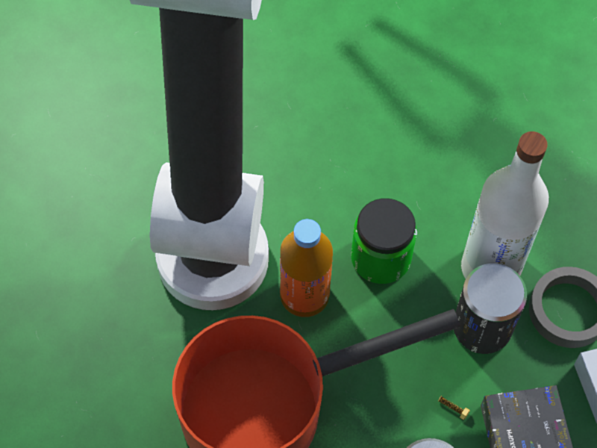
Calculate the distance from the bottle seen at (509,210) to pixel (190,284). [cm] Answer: approx 40 cm
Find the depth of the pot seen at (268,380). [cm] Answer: The pot seen at (268,380) sits about 152 cm away.
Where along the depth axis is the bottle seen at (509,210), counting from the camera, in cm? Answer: 140 cm from the camera.
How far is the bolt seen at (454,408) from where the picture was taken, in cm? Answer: Looks like 150 cm.
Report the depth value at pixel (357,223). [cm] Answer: Approximately 152 cm.
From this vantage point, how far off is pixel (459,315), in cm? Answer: Its depth is about 150 cm.
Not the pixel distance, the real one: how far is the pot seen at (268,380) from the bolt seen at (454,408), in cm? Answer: Around 23 cm.
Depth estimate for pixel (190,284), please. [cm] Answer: Its depth is about 154 cm.
